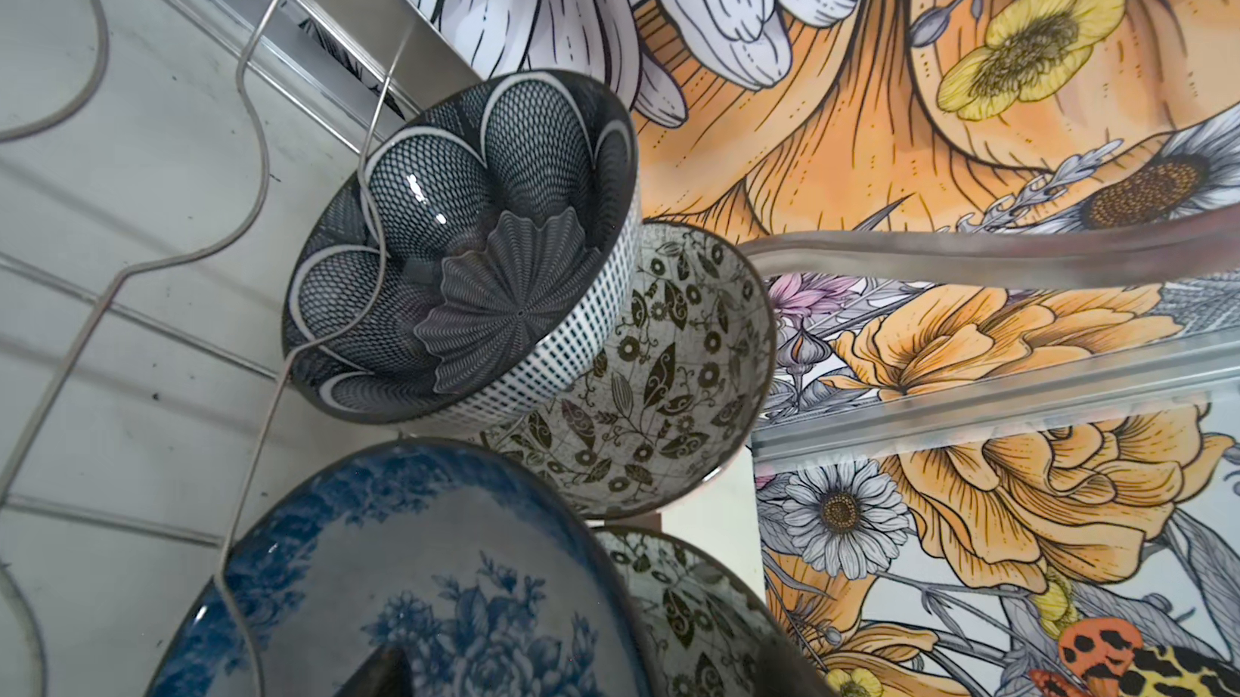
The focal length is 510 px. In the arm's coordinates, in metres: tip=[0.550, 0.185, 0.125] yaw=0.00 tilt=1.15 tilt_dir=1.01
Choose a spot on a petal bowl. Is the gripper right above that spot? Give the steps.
Petal bowl: at (462, 275)
Going straight down, the gripper lands at: (305, 650)
Gap right in the image ~ 0.013 m
Gap up in the image ~ 0.118 m
Image right, in the arm's axes = (cos(yaw), sin(yaw)) = (cos(0.00), sin(0.00)) = (1.000, 0.000)
Image up, in the arm's axes = (-sin(yaw), cos(yaw)) = (0.000, 1.000)
Move = gap right * image right + gap up * image up = 0.013 * (1.000, 0.000) + 0.118 * (0.000, 1.000) = (0.013, 0.118) m
Target = tip + move = (0.550, 0.185) + (0.013, 0.118) = (0.563, 0.303) m
Distance to move = sqrt(0.013**2 + 0.118**2) = 0.119 m
Lined up (within 0.02 m)? 0.119 >= 0.02, so no
